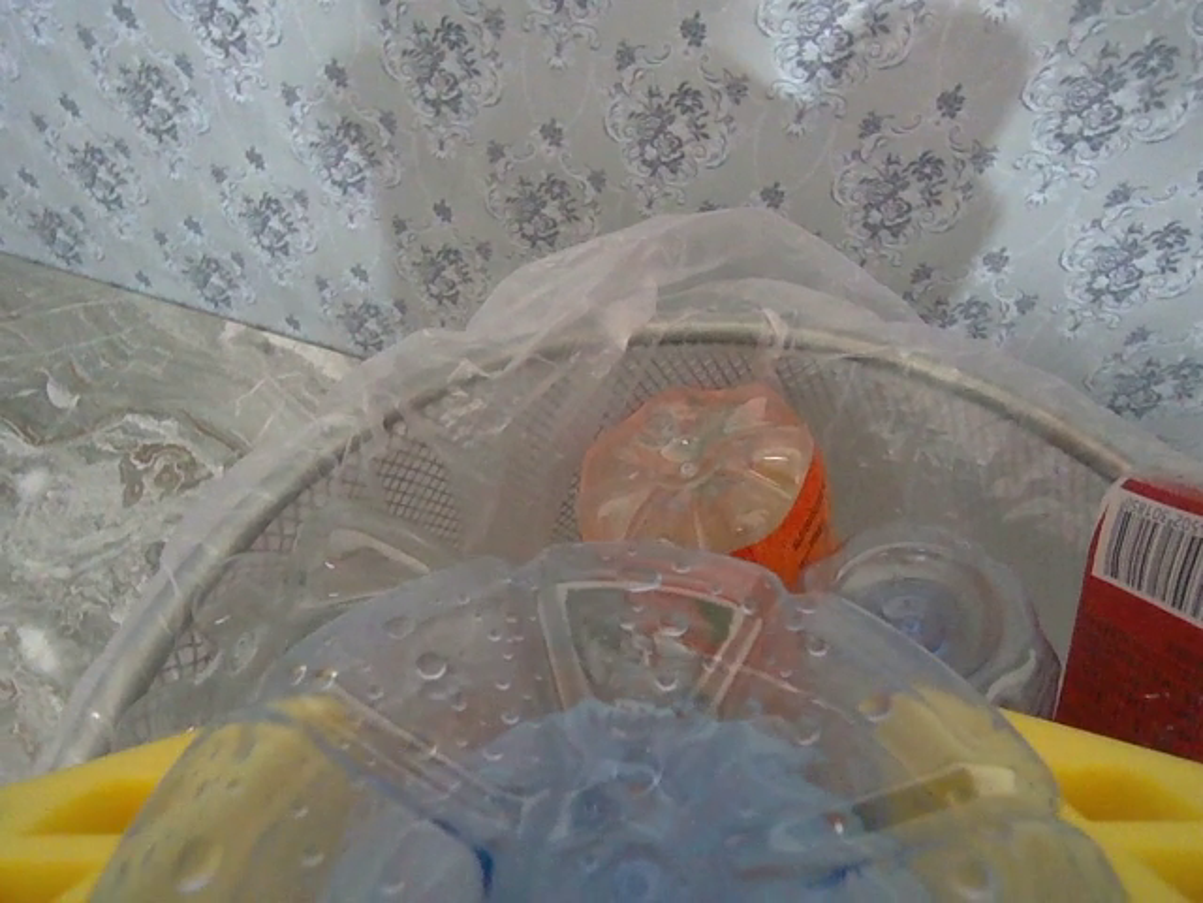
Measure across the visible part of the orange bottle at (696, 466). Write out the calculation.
Physical span ≈ 6.1 cm
Edge pixels: (592, 443), (823, 494)
Apparent span = √((823 - 592)² + (494 - 443)²) = 237 px
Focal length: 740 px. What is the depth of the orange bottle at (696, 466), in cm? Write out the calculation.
Depth = focal length · physical span / apparent span = 740 · 6.1 / 237 = 19.0 cm
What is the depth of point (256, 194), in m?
0.446
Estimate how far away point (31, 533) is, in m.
0.417
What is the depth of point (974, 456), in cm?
20.2
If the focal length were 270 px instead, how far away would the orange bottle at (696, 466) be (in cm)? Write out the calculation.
Depth = focal length · physical span / apparent span = 270 · 6.1 / 237 = 6.9 cm
